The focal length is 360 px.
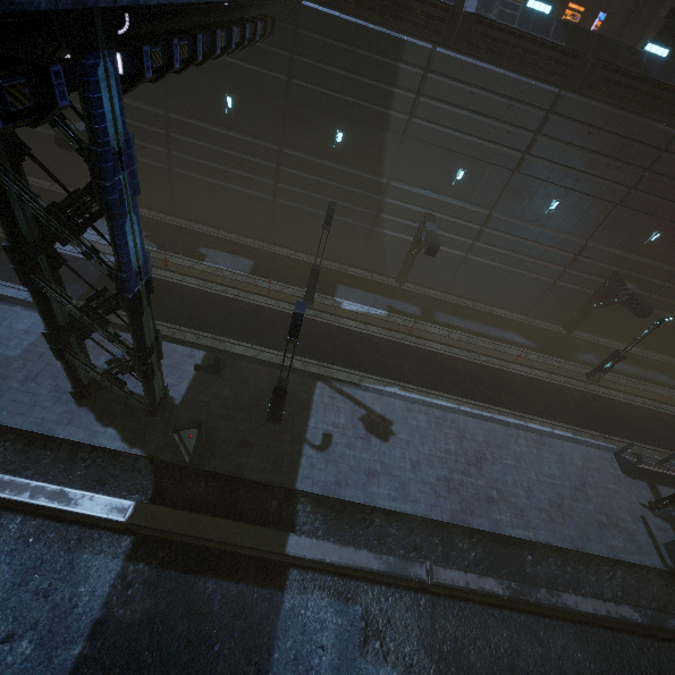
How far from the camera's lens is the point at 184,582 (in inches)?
453

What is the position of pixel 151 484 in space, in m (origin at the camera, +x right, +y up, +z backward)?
(-6.43, -5.09, -12.85)

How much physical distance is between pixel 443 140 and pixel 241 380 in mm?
15068

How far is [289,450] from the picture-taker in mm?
14043

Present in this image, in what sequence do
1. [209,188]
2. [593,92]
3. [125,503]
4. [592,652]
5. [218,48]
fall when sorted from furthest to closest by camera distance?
[209,188] > [593,92] > [592,652] > [125,503] > [218,48]

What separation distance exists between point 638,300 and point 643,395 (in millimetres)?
6422

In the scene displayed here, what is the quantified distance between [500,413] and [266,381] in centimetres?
1154

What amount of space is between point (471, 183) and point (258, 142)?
11515 mm

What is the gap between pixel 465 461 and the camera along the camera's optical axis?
1558 cm

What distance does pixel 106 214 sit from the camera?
7916 mm

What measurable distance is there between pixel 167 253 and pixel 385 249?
1264 cm

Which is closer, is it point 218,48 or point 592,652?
point 218,48

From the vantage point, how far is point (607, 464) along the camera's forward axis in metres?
17.3

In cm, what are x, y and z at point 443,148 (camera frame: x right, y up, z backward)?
(533, 957, -1796)

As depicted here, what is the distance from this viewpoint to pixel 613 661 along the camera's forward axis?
12.7 m

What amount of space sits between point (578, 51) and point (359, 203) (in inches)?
456

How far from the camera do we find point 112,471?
12.8m

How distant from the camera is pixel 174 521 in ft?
39.1

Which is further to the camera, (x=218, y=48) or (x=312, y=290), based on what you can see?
(x=312, y=290)

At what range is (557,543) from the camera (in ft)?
46.0

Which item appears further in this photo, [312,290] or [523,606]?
[312,290]

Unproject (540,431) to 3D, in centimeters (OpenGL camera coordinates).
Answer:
(999, -460, -1774)

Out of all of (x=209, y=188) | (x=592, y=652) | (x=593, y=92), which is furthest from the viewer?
(x=209, y=188)
